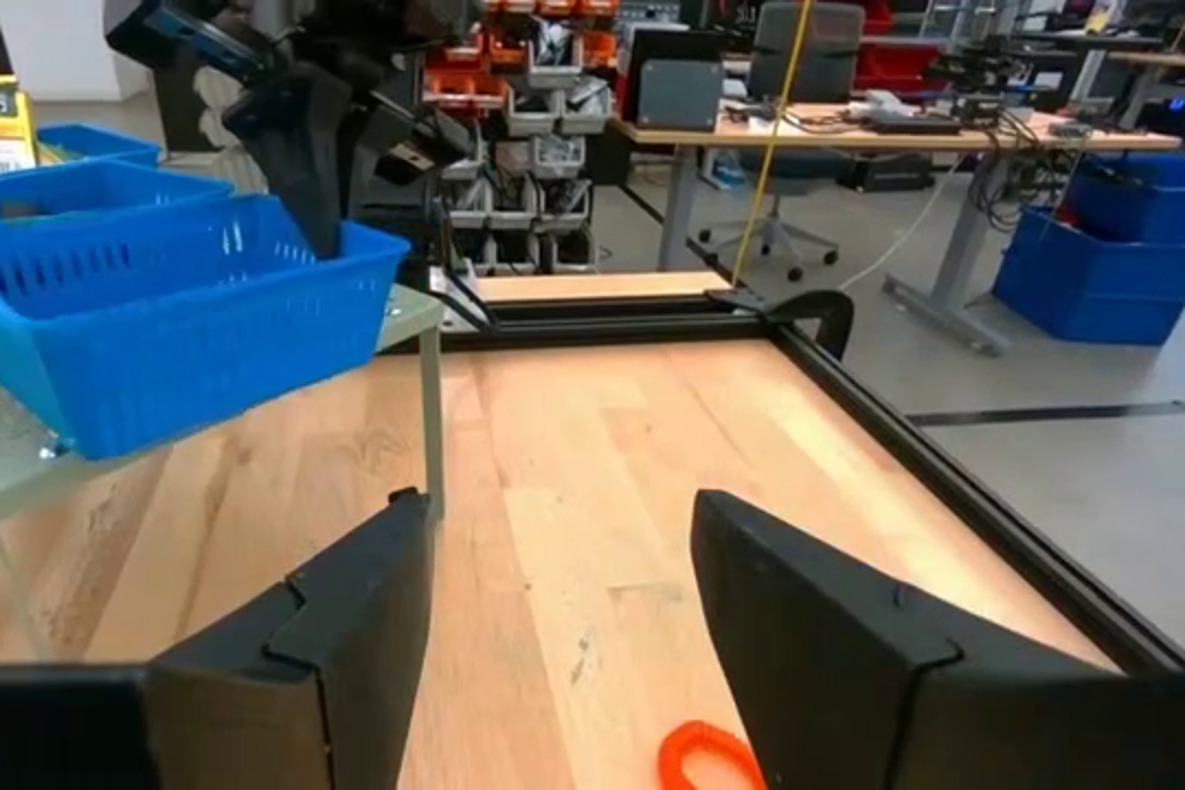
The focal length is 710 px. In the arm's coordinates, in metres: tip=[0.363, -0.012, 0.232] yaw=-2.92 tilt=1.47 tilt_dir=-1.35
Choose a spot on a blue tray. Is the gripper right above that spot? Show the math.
Blue tray: at (154, 317)
Spot straight below the gripper: below the picture
Error right in the picture ≈ -0.121 m
Error up in the picture ≈ 0.128 m
Picture right, in the arm's axes = (cos(yaw), sin(yaw)) = (cos(-2.92), sin(-2.92)) = (-0.976, -0.220)
Picture up, in the arm's axes = (-sin(yaw), cos(yaw)) = (0.220, -0.976)
Move = error right × picture right + error up × picture up = -0.121 × (-0.976, -0.220) + 0.128 × (0.220, -0.976) = (0.146, -0.098) m
New position = tip + move = (0.363, -0.012) + (0.146, -0.098) = (0.509, -0.110) m
Length of the move = √(0.146² + (-0.098)²) = 0.176 m
Lined up (within 0.02 m)? 0.176 ≥ 0.02, so no
